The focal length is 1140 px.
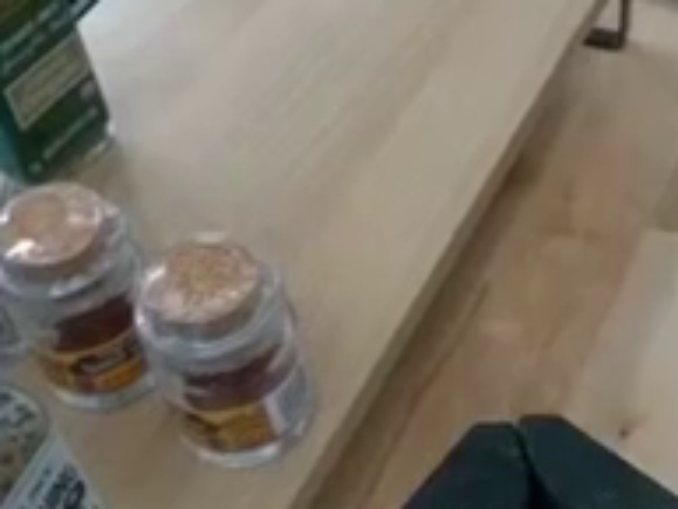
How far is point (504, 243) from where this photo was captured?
42.5cm

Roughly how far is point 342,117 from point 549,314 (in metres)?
0.10

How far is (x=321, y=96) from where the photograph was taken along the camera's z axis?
427 millimetres

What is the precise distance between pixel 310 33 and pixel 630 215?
14.4cm

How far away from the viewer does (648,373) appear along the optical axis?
375 millimetres

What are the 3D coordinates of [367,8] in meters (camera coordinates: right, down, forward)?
(0.012, -0.099, 0.461)

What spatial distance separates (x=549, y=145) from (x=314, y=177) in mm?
113

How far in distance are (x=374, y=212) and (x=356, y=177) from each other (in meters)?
0.02

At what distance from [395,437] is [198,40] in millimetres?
187

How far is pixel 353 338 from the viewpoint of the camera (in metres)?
0.35

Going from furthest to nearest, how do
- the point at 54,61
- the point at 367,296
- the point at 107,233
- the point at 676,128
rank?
the point at 676,128 > the point at 54,61 > the point at 367,296 > the point at 107,233

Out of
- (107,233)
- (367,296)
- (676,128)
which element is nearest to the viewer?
(107,233)

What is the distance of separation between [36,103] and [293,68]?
103 millimetres

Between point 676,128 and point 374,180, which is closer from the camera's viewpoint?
point 374,180

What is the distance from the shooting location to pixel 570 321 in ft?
1.30

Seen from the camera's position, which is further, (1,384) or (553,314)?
(553,314)

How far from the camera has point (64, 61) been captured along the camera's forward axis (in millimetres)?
389

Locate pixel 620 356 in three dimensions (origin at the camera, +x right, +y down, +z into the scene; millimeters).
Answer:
(96, 35, 382)

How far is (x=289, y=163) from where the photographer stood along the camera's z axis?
40.3 cm

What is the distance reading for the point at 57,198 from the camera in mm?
315

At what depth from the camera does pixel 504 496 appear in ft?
0.28

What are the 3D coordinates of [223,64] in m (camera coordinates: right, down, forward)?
(-0.045, -0.074, 0.448)

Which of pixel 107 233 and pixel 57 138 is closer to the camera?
pixel 107 233
